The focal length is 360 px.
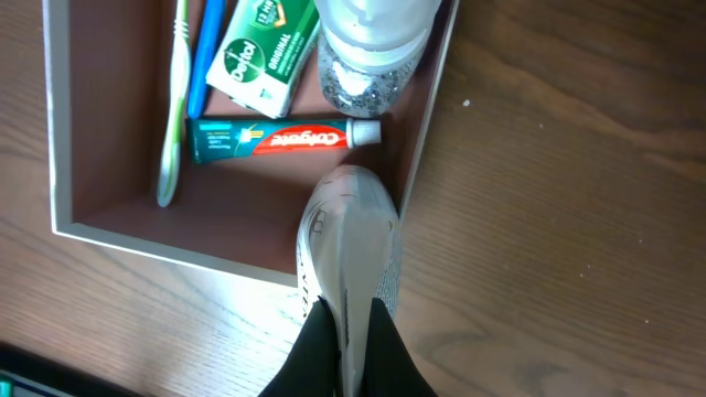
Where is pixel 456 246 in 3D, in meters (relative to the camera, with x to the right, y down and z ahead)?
(0.085, 0.040, 0.285)

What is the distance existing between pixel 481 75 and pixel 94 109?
25.5cm

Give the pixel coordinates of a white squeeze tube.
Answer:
(350,225)

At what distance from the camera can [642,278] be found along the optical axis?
0.280 m

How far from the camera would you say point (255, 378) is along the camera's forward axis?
0.334 m

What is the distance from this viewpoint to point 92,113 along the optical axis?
21.9 cm

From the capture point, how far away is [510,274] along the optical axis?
288 millimetres

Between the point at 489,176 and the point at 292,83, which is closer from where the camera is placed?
the point at 292,83

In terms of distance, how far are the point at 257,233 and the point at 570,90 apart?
24.5 centimetres

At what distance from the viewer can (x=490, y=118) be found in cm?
25.7

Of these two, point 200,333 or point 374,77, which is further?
point 200,333

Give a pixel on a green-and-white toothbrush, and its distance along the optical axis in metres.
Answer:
(171, 122), 0.252 metres

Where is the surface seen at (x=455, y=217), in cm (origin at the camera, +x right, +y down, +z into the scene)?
(8.2, 1.6, 27.9)

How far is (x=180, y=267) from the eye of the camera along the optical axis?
30.8 cm

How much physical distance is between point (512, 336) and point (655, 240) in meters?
0.132

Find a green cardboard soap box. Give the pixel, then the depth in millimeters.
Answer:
(261, 57), 225 millimeters

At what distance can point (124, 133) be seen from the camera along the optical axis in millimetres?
253

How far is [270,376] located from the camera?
0.332 m

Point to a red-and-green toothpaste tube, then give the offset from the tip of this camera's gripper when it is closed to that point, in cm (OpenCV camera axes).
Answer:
(285, 136), offset (-4.5, -7.7, 15.6)

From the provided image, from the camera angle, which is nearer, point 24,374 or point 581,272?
point 581,272

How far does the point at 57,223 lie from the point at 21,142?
146mm
